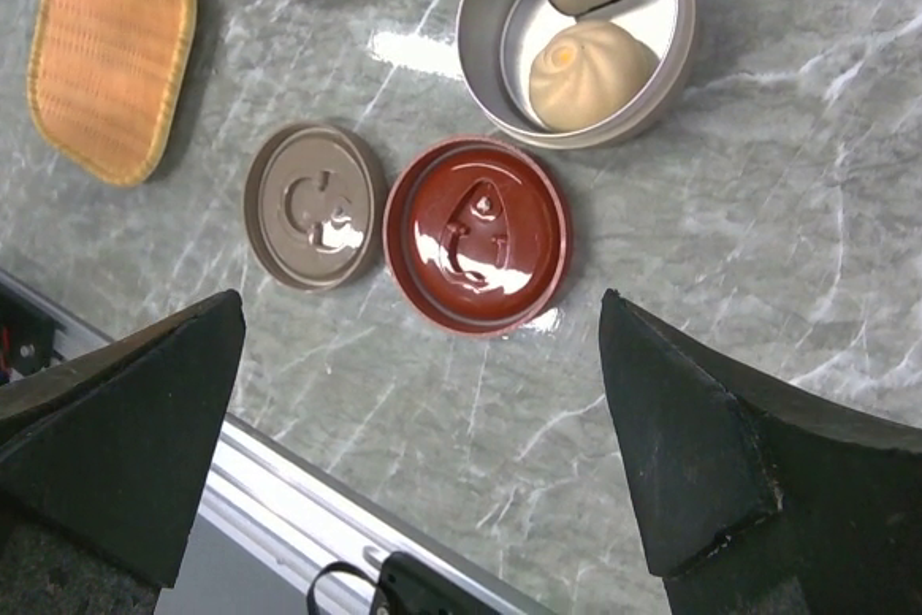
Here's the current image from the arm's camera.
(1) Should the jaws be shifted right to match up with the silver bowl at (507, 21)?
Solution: yes
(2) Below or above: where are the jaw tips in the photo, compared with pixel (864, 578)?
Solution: above
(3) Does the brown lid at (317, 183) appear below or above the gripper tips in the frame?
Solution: above
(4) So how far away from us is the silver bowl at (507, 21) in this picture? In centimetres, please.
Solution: ~35.1 cm
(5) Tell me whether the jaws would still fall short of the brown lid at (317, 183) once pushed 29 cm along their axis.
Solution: no
